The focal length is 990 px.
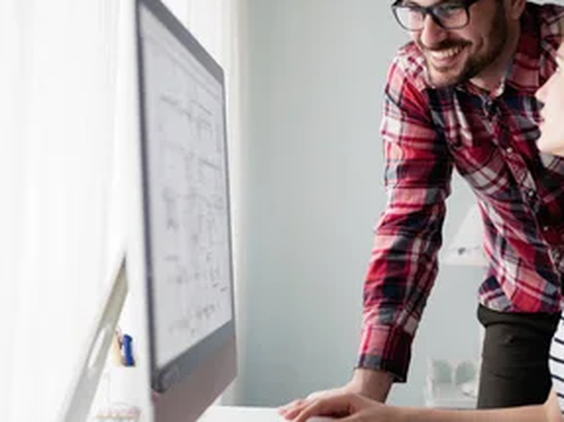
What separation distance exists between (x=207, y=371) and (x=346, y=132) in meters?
2.10

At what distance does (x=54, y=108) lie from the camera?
1.44m

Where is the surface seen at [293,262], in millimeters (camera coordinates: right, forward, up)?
(38, 3163, -164)

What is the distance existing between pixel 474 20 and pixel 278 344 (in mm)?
1759

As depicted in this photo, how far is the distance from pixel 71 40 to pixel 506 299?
0.92 meters

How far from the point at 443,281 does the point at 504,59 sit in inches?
59.1

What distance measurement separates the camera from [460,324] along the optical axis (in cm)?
308

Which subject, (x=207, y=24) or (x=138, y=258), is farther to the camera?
(x=207, y=24)

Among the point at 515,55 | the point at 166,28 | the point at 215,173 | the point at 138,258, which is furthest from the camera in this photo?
the point at 515,55

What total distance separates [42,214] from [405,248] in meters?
0.64

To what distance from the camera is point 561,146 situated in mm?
1166

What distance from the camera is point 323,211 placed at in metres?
3.16

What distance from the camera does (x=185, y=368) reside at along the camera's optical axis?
0.99 meters

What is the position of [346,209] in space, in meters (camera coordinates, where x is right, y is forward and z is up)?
(0.21, 3.15, 0.01)

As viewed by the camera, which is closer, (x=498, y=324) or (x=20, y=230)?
(x=20, y=230)

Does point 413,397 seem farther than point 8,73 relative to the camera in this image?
Yes

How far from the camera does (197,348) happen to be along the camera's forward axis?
1063mm

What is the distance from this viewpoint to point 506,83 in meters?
1.65

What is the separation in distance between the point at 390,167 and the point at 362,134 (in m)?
1.36

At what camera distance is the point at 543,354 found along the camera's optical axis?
179 cm

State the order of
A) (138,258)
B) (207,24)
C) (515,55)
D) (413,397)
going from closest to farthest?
1. (138,258)
2. (515,55)
3. (207,24)
4. (413,397)

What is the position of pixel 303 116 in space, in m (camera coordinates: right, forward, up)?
(0.07, 3.16, 0.30)

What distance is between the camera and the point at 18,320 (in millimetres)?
1358
